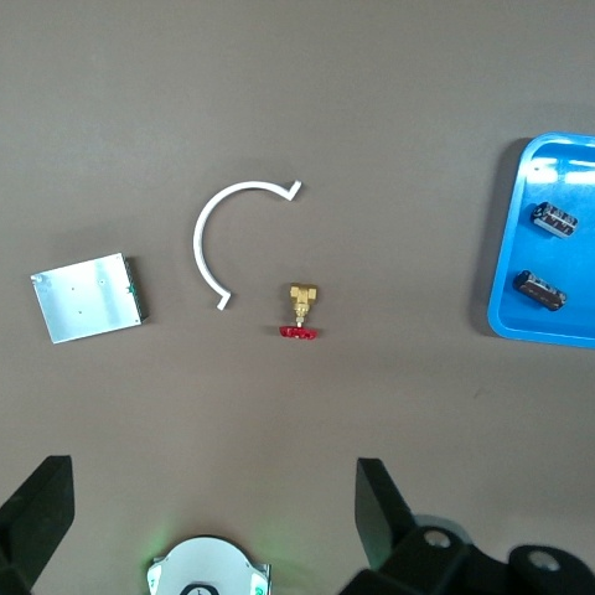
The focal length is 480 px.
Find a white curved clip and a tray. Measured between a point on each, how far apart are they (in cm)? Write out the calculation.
White curved clip: at (288, 195), depth ~ 62.0 cm
Tray: at (585, 174), depth ~ 61.9 cm
Difference across the image ~ 38.8 cm
Depth difference = 62.0 - 61.9 = 0.1 cm
Straight-line distance = sqrt(difference across the image**2 + depth difference**2) = sqrt(38.8**2 + 0.1**2) = 38.8 cm
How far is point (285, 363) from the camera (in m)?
0.689
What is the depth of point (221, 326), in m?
0.683
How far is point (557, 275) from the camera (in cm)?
64.6
